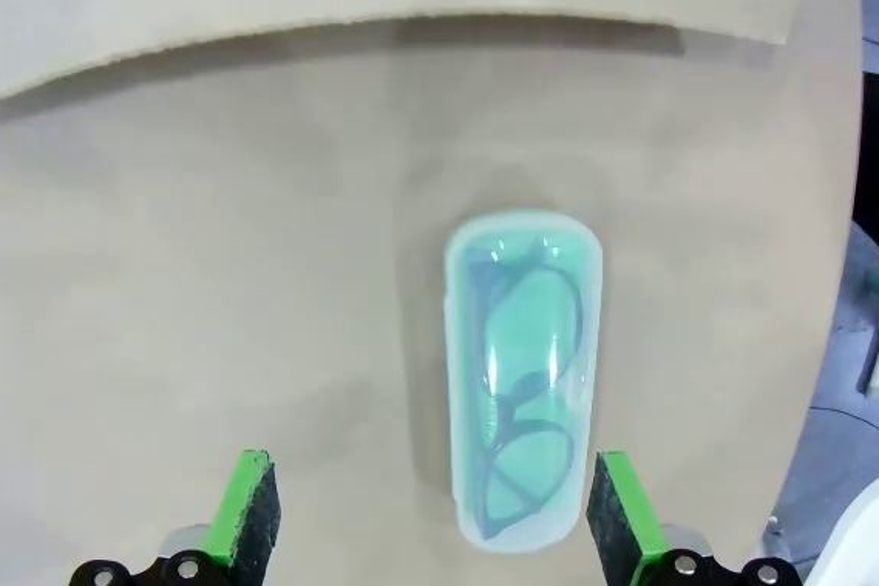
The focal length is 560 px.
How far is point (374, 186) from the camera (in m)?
0.21
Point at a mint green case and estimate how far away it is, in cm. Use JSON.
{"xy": [522, 269], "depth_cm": 20.8}
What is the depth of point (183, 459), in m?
0.26
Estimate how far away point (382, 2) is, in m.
0.15
